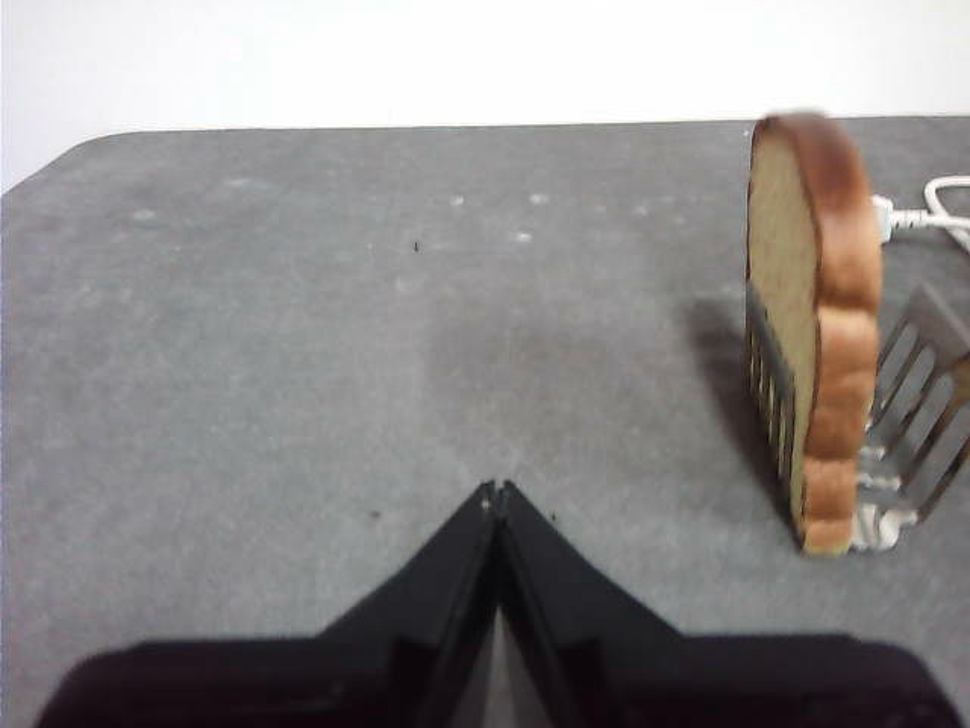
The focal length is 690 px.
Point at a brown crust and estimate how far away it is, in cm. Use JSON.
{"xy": [834, 175], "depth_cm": 21.3}
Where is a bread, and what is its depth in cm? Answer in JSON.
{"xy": [813, 235], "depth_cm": 21.4}
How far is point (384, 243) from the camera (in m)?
0.478
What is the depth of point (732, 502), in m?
0.281
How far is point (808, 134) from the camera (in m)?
0.231
